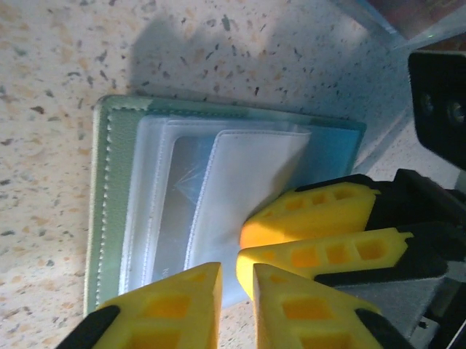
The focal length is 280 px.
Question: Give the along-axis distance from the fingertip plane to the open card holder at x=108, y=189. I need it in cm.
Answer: 0.8 cm

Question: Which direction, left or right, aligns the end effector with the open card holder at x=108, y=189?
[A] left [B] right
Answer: [A]

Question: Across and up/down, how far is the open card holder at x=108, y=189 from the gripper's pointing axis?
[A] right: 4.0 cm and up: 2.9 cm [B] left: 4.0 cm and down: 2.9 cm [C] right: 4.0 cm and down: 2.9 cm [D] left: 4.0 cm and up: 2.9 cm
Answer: [D]

